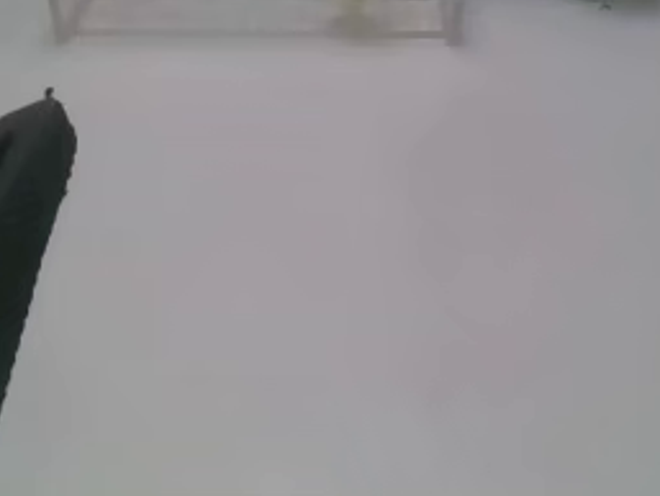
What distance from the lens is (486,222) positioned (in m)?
0.364

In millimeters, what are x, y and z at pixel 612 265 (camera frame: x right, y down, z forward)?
(116, 7, 347)

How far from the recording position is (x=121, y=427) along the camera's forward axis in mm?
291

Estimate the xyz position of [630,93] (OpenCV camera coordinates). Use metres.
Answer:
(0.159, -0.081, 0.436)

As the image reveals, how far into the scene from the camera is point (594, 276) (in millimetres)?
342

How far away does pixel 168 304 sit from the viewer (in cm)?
33.1

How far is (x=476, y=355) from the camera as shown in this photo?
1.030ft

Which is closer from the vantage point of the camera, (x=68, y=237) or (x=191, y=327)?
(x=191, y=327)

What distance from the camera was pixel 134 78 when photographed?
44.6 cm

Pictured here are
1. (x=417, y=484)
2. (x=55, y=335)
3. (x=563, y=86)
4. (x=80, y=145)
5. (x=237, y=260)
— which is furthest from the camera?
(x=563, y=86)

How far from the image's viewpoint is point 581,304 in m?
0.332

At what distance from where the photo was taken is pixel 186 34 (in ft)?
1.571

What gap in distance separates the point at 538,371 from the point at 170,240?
158 millimetres

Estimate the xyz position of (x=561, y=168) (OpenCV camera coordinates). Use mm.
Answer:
(109, -38, 391)

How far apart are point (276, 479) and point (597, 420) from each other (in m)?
0.112

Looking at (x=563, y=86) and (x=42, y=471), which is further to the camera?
(x=563, y=86)

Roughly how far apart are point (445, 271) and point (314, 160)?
9.0 cm

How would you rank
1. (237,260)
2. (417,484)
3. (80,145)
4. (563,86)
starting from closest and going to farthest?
(417,484) → (237,260) → (80,145) → (563,86)

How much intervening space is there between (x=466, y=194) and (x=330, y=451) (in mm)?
145

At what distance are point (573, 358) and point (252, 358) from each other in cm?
11.8

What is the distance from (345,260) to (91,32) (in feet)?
0.783

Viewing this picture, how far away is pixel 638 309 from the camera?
33.0 cm

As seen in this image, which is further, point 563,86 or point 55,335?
point 563,86
